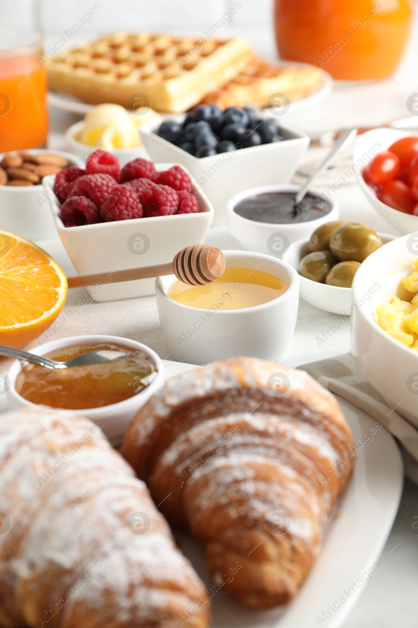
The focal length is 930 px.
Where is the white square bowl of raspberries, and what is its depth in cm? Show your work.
Pixel: (125, 218)
Edges: (54, 218), (212, 217)
Span in pixels = sqrt((212 - 54)**2 + (218 - 217)**2) = 158 px
Physical span ~ 9.4 cm
Depth = focal length * physical span / span in pixels = 930 * 9.4 / 158 = 55.3 cm
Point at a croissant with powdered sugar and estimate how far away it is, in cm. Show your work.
Pixel: (245, 468)
Edges: (203, 366), (296, 591)
Span in pixels = sqrt((296 - 203)**2 + (591 - 366)**2) = 243 px
Physical span ~ 10.3 cm
Depth = focal length * physical span / span in pixels = 930 * 10.3 / 243 = 39.4 cm
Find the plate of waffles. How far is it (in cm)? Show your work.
Pixel: (176, 74)
Edges: (49, 72), (332, 82)
Span in pixels = sqrt((332 - 49)**2 + (82 - 72)**2) = 283 px
Physical span ~ 25.3 cm
Depth = focal length * physical span / span in pixels = 930 * 25.3 / 283 = 83.1 cm
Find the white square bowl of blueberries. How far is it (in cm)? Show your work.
Pixel: (227, 149)
Edges: (142, 140), (302, 156)
Span in pixels = sqrt((302 - 142)**2 + (156 - 140)**2) = 161 px
Physical span ~ 11.0 cm
Depth = focal length * physical span / span in pixels = 930 * 11.0 / 161 = 63.5 cm
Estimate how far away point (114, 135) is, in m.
0.70
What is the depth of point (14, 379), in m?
0.45
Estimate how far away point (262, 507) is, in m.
0.38
